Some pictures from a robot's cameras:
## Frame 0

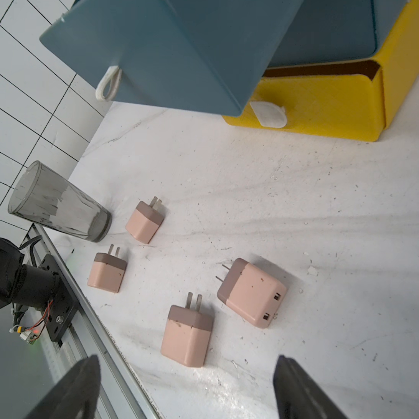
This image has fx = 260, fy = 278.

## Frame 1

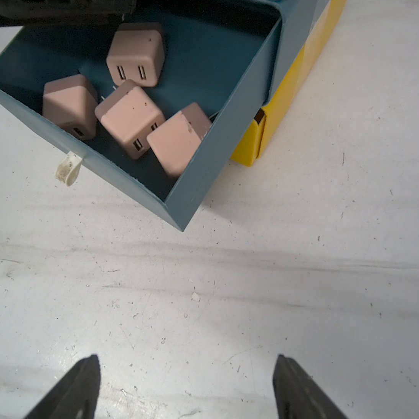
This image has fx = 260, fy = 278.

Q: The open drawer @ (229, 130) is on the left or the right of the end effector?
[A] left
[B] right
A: [B] right
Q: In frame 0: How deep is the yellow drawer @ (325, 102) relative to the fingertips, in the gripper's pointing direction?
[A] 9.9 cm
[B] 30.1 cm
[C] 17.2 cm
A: [C] 17.2 cm
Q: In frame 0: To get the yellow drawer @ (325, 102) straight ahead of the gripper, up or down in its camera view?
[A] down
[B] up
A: [B] up
